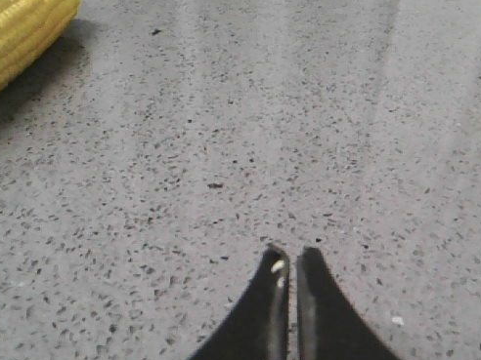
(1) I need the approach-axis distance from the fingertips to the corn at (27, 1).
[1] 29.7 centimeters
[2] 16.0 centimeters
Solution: 2
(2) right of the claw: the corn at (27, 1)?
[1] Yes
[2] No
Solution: 2
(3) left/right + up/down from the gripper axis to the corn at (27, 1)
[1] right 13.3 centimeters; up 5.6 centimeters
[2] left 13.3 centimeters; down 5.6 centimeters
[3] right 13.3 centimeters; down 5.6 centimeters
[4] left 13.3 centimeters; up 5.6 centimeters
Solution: 4
